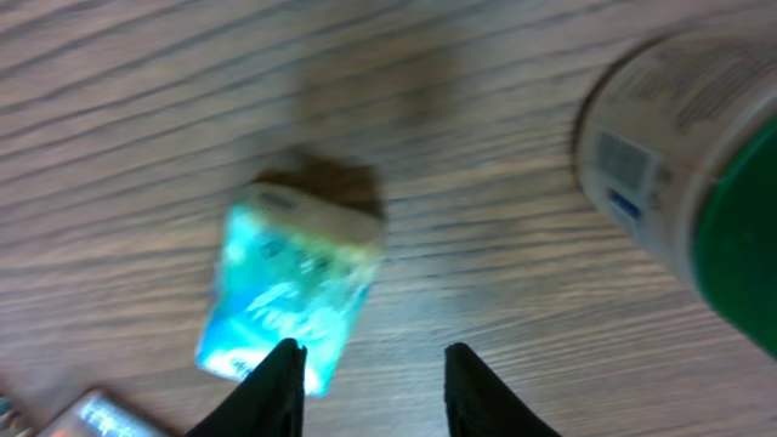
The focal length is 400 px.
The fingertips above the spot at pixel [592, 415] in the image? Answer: Yes.
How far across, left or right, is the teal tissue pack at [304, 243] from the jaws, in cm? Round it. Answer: 3 cm left, more or less.
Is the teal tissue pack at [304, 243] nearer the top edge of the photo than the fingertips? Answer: Yes.
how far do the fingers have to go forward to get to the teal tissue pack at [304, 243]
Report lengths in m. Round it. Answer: About 0.04 m.
